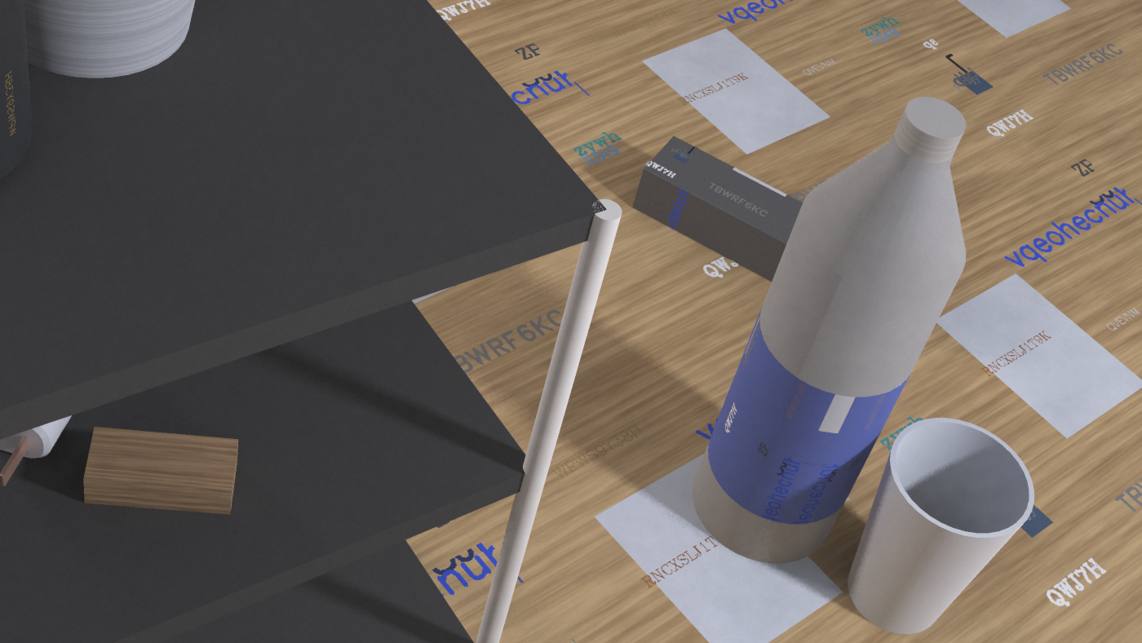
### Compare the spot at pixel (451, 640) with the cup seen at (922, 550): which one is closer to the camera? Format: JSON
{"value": "spot at pixel (451, 640)"}

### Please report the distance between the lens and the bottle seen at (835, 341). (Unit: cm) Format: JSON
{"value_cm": 84.5}

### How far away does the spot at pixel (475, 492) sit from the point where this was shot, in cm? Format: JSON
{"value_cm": 61.8}

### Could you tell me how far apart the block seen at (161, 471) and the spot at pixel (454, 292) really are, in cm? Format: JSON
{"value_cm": 51.3}

